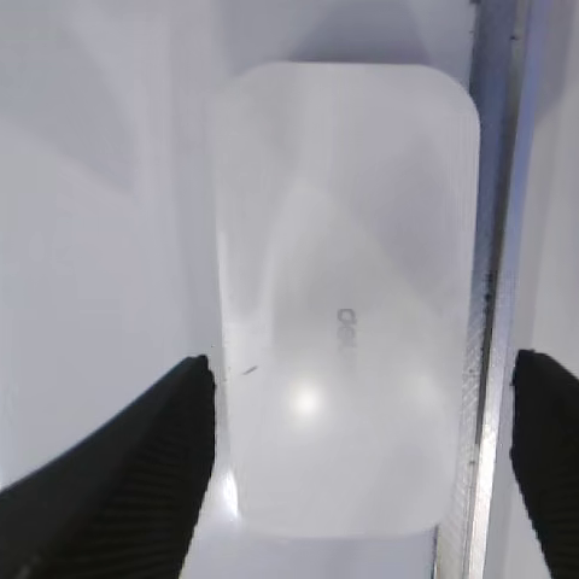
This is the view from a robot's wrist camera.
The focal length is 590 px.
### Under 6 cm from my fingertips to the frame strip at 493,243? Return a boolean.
False

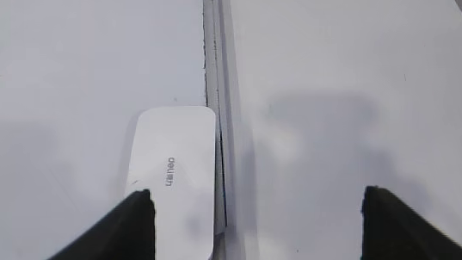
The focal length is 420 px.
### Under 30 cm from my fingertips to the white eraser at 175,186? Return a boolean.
True

